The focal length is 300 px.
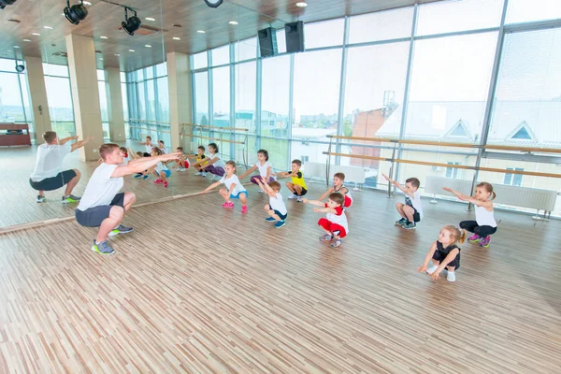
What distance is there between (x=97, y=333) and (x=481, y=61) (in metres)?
6.49

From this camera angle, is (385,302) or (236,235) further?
(236,235)

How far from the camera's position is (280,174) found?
5.79 meters

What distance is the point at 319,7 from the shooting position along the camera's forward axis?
5902 millimetres

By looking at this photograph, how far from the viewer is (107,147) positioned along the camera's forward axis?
310 cm

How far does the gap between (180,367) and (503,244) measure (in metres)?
4.04

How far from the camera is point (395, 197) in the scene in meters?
6.01

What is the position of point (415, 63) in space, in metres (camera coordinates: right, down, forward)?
(2.62, -2.40, 5.79)

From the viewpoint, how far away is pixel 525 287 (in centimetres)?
283

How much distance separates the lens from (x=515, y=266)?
3242 millimetres

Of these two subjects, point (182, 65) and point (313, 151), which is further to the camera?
point (313, 151)

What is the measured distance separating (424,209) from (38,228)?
5834 mm

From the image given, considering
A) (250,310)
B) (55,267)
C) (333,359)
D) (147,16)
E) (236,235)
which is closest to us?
(333,359)

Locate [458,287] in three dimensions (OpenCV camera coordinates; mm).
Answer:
(1662, 938, 2787)

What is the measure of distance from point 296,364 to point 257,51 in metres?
6.62

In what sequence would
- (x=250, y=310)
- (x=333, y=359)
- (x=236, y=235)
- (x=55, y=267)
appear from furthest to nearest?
(x=236, y=235) > (x=55, y=267) > (x=250, y=310) > (x=333, y=359)

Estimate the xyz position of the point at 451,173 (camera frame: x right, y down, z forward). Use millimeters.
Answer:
(3184, -253, 5574)

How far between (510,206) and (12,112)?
781 centimetres

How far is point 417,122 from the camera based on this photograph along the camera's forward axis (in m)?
5.92

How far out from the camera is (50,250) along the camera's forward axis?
332 cm

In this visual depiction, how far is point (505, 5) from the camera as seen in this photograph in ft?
15.8

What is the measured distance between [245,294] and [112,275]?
4.32 feet

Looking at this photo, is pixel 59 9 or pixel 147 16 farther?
pixel 147 16
